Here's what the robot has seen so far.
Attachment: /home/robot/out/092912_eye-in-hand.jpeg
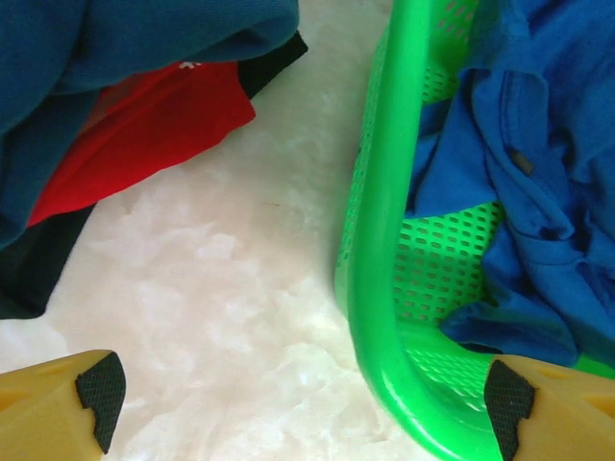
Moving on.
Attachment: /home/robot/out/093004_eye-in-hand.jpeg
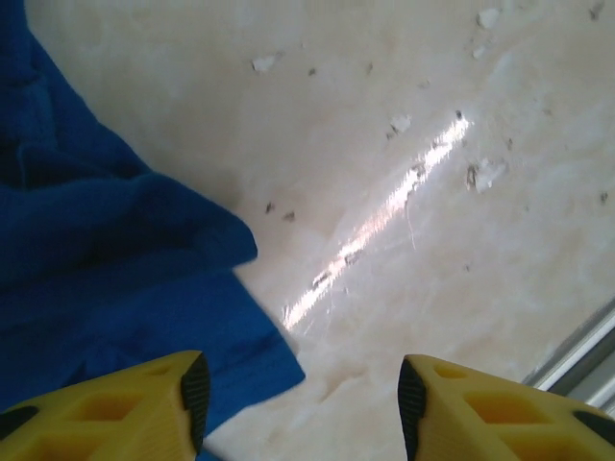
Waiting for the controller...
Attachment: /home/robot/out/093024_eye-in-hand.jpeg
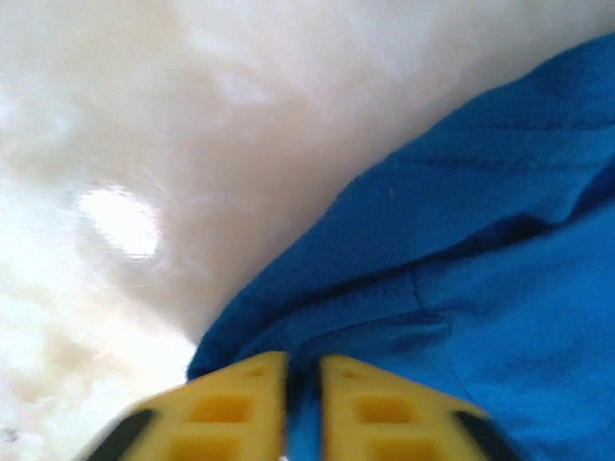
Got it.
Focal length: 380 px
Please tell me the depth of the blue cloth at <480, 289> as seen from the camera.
10.3cm
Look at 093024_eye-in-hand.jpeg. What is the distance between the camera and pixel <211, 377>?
7.7cm
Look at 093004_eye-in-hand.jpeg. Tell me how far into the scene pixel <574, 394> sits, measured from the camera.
19.5cm
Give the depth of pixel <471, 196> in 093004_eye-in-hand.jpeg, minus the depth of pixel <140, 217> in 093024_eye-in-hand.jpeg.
6.5cm
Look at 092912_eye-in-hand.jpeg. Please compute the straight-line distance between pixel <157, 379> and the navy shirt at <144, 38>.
14.9cm
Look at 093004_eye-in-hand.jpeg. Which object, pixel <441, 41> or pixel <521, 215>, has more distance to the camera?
pixel <521, 215>
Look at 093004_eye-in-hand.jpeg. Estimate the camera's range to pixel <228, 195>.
14.0cm
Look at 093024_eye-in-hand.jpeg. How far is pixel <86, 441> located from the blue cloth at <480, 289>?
12.1cm
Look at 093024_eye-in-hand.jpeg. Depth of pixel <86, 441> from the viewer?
11.0cm
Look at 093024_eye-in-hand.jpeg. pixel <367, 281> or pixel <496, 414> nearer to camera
pixel <367, 281>
